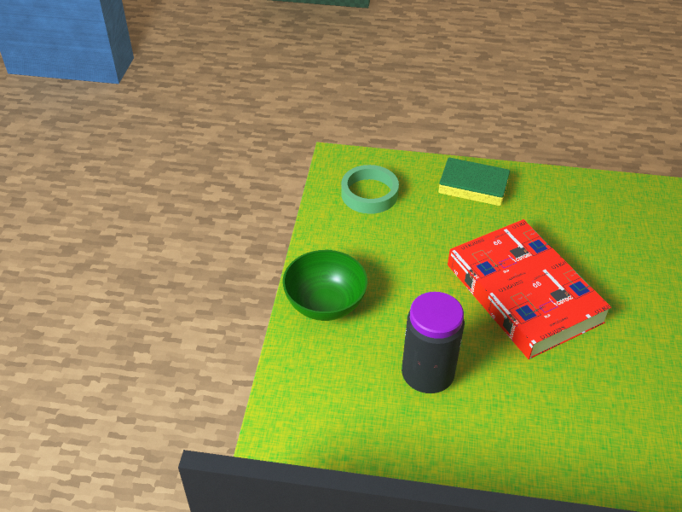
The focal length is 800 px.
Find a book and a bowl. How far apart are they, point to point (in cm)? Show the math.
Book: pixel (528, 288), depth: about 116.1 cm
Bowl: pixel (325, 284), depth: about 120.3 cm
Gap across the image: about 29.7 cm
Depth gap = 120.3 - 116.1 = 4.2 cm
Total distance = sqrt(gap across the image^2 + depth gap^2) = sqrt(29.7^2 + 4.2^2) = 30.0 cm
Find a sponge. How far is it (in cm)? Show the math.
Location: (474, 181)
Edge pixels: (443, 174), (505, 188)
Size in the image = sqrt((505 - 443)^2 + (188 - 174)^2) = 64 px
True size: about 10.6 cm
Depth = focal length * true size / size in the image = 800 * 10.6 / 64 = 132.5 cm
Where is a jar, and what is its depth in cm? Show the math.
Location: (432, 342)
Edge pixels: (405, 339), (459, 345)
Size in the image = sqrt((459 - 405)^2 + (345 - 339)^2) = 54 px
True size: about 6.9 cm
Depth = focal length * true size / size in the image = 800 * 6.9 / 54 = 102.2 cm
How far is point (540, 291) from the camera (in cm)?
115.6
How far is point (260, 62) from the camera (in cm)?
307.8
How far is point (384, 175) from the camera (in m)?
1.36
